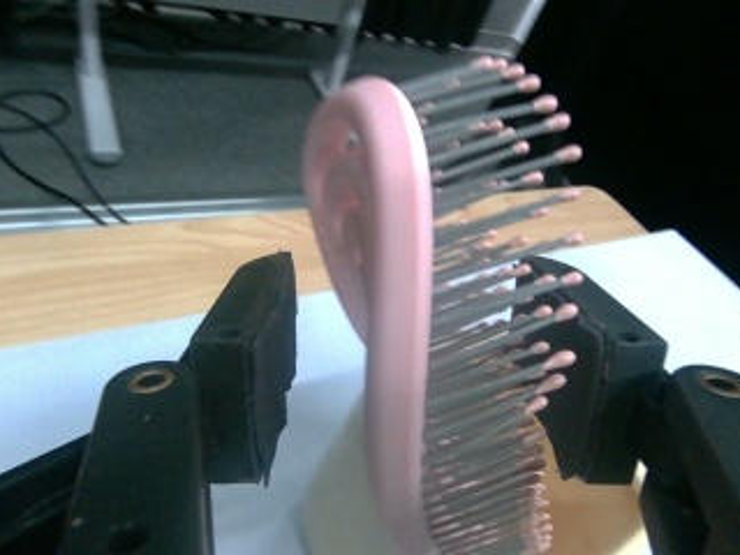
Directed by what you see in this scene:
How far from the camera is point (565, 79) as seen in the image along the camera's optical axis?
1274 mm

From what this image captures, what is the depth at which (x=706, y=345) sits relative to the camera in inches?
16.29

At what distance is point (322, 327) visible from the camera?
303mm

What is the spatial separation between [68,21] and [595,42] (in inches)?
61.45

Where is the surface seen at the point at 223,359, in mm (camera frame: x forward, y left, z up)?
(74, 22, -12)

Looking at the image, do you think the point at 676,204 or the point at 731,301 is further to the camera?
the point at 676,204

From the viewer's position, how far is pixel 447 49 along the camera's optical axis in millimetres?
2357

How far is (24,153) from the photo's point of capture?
45.39 inches

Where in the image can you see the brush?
[378,287]

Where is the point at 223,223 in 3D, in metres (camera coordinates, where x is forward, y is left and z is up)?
(0.363, 0.107, 0.040)

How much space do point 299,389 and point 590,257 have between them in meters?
0.305

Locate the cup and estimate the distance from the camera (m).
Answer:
(331,514), 0.187 m

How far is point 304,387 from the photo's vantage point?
10.70 inches

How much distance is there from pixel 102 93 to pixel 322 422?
138.6cm

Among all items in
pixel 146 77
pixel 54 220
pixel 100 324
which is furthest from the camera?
pixel 146 77

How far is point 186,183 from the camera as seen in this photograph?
4.094 ft

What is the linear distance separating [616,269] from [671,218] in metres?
0.757

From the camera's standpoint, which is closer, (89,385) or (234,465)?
(234,465)

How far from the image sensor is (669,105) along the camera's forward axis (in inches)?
41.48
